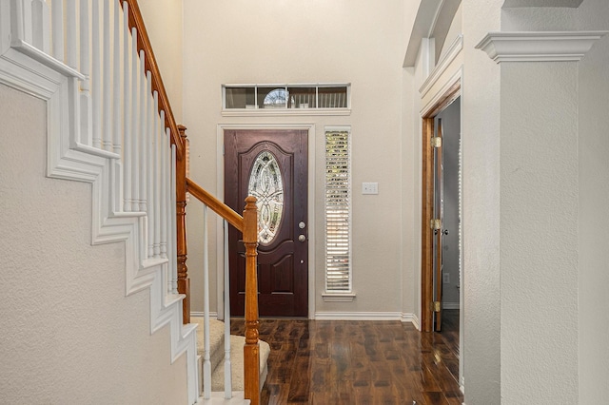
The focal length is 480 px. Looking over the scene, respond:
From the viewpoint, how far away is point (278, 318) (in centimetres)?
499

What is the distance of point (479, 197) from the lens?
2457 mm

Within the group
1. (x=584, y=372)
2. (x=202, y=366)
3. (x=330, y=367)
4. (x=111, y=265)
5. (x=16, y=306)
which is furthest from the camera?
(x=330, y=367)

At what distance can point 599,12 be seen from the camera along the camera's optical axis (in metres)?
2.03

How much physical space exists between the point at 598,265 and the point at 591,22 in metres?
1.04

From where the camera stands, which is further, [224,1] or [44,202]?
[224,1]

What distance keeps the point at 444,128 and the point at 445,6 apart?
184 centimetres

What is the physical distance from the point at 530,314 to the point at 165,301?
1.56 metres

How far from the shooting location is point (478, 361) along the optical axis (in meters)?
2.49

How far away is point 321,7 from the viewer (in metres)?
4.98

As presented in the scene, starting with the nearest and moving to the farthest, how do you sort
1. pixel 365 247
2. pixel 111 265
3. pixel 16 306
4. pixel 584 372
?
pixel 16 306, pixel 111 265, pixel 584 372, pixel 365 247

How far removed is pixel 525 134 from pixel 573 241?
498 millimetres

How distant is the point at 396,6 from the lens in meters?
4.93

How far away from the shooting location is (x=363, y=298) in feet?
16.5

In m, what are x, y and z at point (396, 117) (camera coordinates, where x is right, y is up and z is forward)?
(0.95, 0.88, 4.96)

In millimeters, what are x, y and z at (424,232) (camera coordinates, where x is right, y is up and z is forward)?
(1134, -282, 4516)

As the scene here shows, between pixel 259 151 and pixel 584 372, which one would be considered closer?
pixel 584 372

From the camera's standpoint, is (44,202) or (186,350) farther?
(186,350)

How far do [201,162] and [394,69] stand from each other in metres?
2.23

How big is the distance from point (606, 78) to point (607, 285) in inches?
35.0

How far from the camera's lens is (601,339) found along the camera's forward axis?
81.0 inches

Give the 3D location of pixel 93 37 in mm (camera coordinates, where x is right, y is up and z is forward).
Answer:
(-663, 519, 1507)

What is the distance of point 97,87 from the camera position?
1.48m
